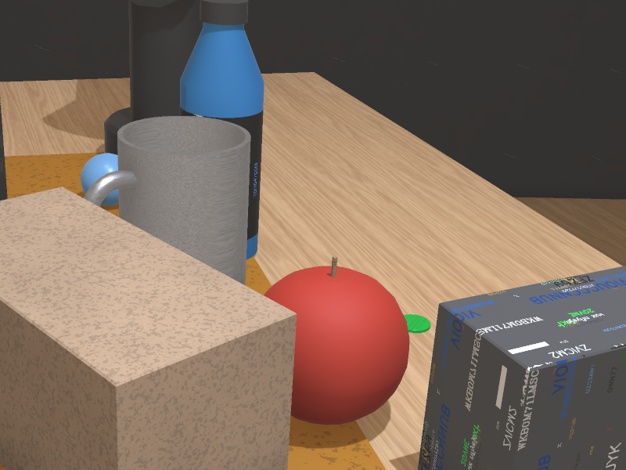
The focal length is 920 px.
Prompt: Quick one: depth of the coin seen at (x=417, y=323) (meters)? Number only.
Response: 0.561

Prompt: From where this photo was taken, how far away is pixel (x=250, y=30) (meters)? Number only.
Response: 2.846

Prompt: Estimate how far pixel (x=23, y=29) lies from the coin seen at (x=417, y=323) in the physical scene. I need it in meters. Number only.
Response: 2.494

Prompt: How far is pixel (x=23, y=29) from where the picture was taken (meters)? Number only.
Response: 2.774

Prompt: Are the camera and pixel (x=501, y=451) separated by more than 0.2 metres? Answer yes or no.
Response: yes

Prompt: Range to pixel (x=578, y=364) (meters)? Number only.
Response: 0.356

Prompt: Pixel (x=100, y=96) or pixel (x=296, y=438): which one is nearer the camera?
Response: pixel (x=296, y=438)

